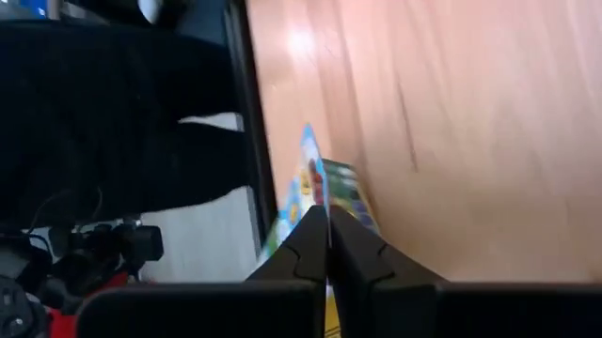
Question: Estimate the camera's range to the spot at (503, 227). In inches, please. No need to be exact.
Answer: About 4 in.

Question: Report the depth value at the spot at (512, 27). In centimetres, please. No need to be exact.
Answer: About 10 cm.

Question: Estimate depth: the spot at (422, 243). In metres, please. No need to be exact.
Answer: About 0.13 m.

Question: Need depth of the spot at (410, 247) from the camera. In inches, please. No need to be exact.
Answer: About 5 in.

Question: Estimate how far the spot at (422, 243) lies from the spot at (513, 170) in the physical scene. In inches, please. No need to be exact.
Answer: About 2 in.

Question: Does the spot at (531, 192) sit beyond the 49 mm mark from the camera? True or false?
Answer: True.

